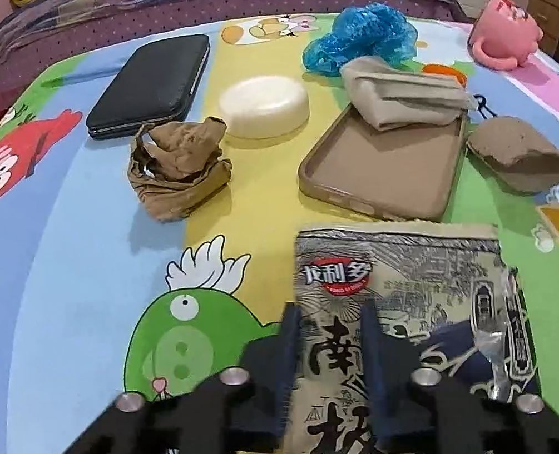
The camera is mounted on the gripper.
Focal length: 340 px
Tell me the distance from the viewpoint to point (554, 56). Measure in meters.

Around 1.333 m.

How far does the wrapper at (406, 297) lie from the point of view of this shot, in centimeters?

Around 10.8 cm.

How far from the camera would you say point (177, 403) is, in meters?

Around 0.073 m.

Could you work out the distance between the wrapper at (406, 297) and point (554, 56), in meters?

Around 2.207 m.

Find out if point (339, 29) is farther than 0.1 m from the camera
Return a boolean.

True

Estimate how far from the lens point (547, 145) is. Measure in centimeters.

Around 14.2 cm.

